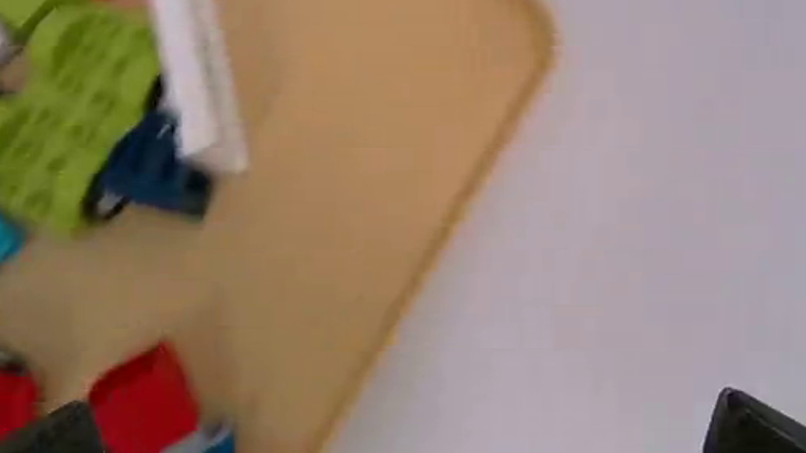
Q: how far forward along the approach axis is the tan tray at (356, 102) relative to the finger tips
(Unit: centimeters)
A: I'd say 20.7 cm.
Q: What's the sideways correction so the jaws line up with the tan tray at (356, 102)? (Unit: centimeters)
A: My estimate is 2.1 cm left.
